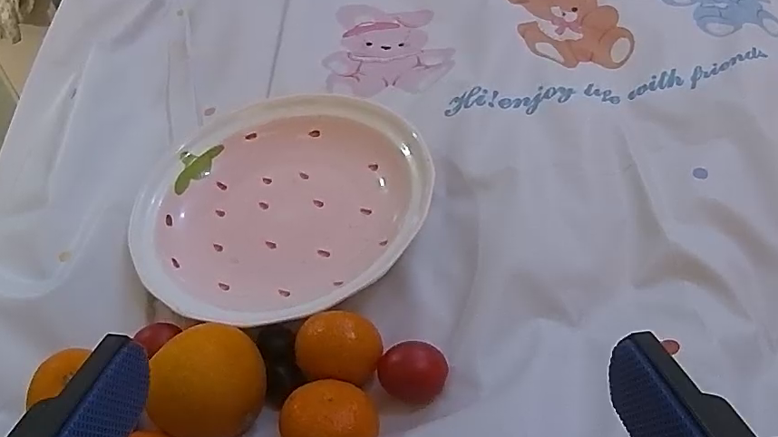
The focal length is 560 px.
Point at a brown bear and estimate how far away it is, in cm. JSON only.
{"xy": [576, 33], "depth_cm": 44.9}
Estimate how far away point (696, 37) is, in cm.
41.0
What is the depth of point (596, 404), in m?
0.226
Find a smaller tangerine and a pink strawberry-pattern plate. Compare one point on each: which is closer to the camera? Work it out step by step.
Smaller tangerine: at (339, 344), depth ≈ 25.7 cm
Pink strawberry-pattern plate: at (294, 200), depth ≈ 37.6 cm
Comparison: 25.7 < 37.6
Closer to the camera: smaller tangerine
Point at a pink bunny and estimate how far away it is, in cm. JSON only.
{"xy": [384, 49], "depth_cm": 48.2}
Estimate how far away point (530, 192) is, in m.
0.333
